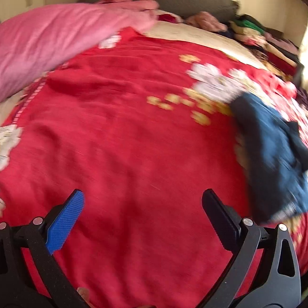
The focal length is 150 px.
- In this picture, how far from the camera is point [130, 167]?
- 150 mm.
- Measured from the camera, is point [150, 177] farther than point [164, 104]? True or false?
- False.
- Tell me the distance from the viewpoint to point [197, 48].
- 370 mm.
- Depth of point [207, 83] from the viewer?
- 252 mm.
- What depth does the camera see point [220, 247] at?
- 118 mm.
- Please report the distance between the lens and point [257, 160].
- 143 mm.
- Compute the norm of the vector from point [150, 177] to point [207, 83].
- 223 mm.
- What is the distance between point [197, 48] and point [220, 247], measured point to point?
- 510 mm.
